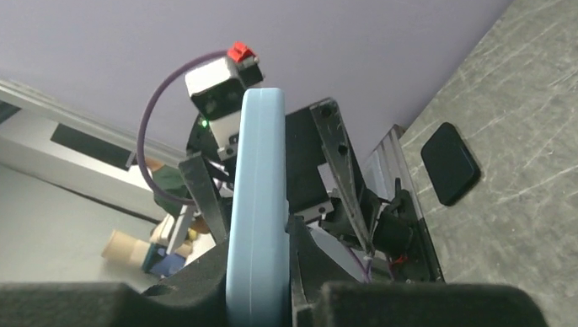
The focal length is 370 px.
depth of the flat black slab at (451, 163)
Reply in plain English. Roughly 571 millimeters from the viewpoint.
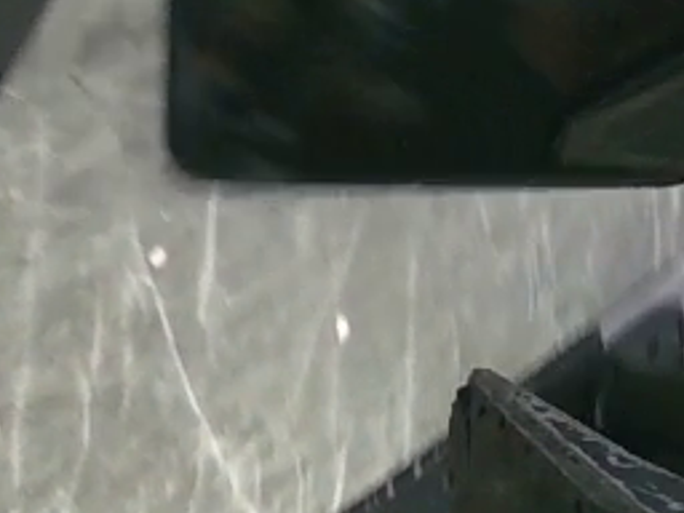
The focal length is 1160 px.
depth of the black phone at (431, 57)
Reply in plain English. Roughly 284 millimeters from the viewpoint.
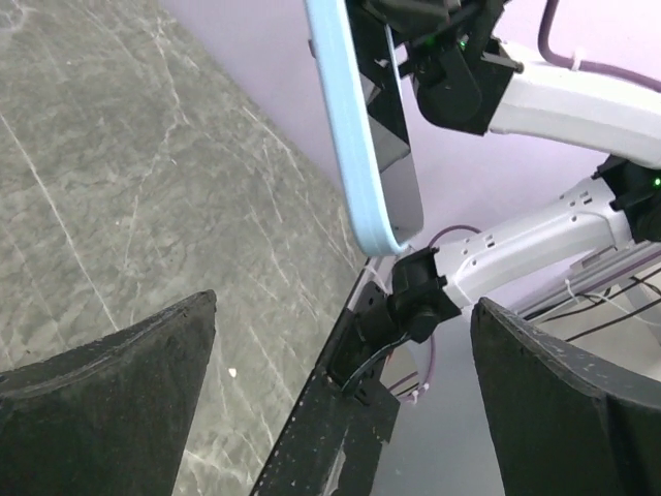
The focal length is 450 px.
depth of the point at (316, 292)
Reply in plain English. Roughly 584 millimeters from the viewpoint.
